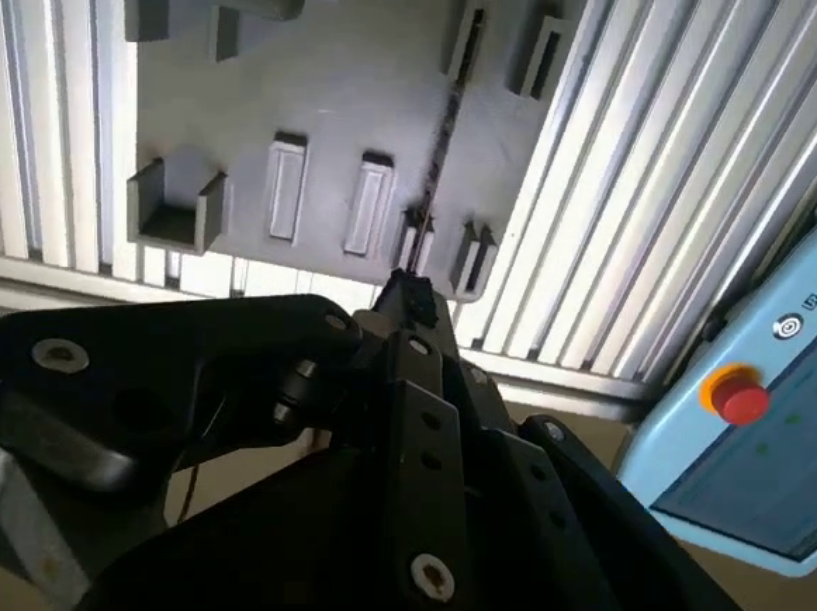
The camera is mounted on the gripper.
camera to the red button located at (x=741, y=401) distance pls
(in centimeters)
32.8
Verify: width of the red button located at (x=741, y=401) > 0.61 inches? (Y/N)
Y
